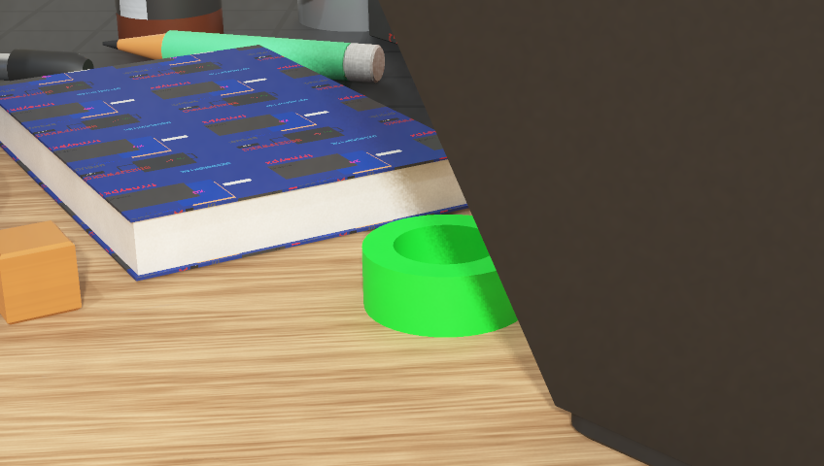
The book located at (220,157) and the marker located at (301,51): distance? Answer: 17.9cm.
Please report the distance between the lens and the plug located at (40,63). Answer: 65.5cm.
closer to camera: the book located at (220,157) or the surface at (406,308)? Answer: The surface at (406,308).
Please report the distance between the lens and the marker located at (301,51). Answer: 66.5cm.
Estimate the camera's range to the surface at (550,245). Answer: 29.9cm.
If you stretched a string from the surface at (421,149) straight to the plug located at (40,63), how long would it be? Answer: 23.8cm.
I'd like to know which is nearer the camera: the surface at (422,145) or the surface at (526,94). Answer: The surface at (526,94).
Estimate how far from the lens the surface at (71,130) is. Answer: 53.0cm.
